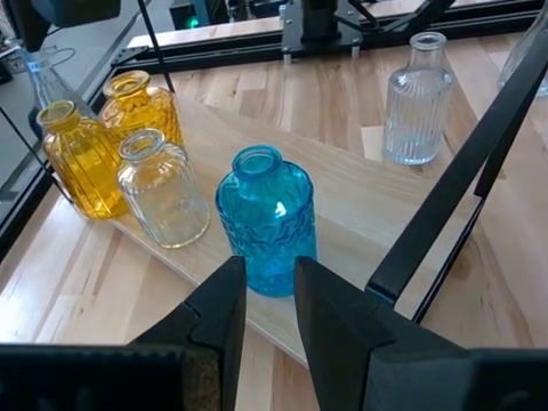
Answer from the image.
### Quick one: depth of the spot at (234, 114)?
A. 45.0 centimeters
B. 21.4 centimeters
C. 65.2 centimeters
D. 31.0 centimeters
A

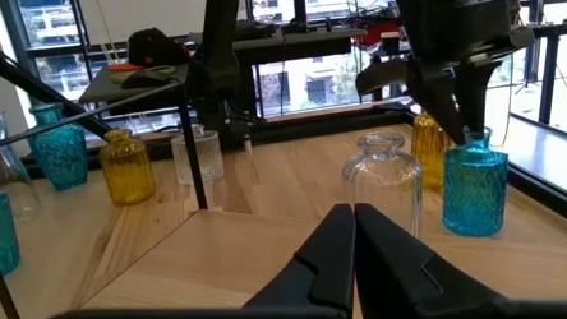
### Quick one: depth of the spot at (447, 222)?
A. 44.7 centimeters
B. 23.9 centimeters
A

